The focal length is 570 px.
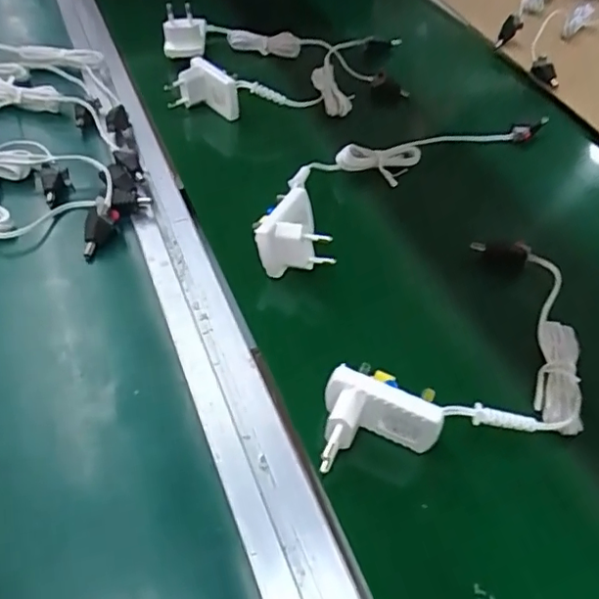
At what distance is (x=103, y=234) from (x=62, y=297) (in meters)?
0.054

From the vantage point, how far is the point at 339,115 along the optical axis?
539 mm

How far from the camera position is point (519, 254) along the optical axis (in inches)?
16.06

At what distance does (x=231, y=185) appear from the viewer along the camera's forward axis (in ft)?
2.024

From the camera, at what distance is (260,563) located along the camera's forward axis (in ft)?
0.861

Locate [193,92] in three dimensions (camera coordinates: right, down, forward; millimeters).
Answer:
(-99, -193, 535)

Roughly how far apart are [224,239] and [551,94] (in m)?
0.390

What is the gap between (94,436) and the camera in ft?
0.991

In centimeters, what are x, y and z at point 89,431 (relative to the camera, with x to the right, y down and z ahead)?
(-11.1, 7.0, 30.4)

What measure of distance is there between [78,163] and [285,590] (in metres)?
0.337

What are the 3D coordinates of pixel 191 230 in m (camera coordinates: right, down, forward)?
(-0.078, -0.050, 0.413)

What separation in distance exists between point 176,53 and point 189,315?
1.182ft

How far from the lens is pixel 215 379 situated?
0.334m

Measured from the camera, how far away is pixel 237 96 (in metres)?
0.506

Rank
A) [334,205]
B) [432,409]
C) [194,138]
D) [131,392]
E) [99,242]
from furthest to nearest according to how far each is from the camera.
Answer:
1. [194,138]
2. [334,205]
3. [99,242]
4. [131,392]
5. [432,409]

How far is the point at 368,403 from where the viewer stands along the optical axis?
0.289 m

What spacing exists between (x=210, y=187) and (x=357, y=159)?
217 mm

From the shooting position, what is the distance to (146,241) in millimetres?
409

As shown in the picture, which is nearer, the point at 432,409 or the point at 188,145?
the point at 432,409

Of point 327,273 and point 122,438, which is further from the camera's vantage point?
point 327,273

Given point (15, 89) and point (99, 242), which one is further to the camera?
point (15, 89)

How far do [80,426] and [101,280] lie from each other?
11.0cm

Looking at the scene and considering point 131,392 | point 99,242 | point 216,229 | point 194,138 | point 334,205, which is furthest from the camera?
point 216,229
